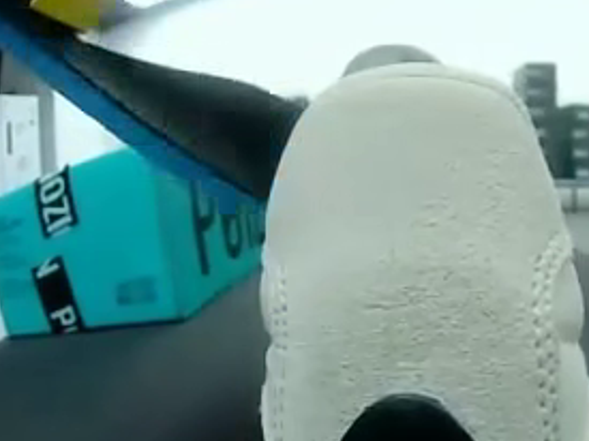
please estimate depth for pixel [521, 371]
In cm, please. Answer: 6.7cm.
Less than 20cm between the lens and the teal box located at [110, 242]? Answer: No.
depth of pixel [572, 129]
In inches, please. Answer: 93.3in.
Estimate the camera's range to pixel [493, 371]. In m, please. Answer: 0.068m.
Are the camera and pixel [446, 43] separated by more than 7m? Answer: No.
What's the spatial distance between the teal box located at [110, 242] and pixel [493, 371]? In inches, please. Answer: 15.4in.
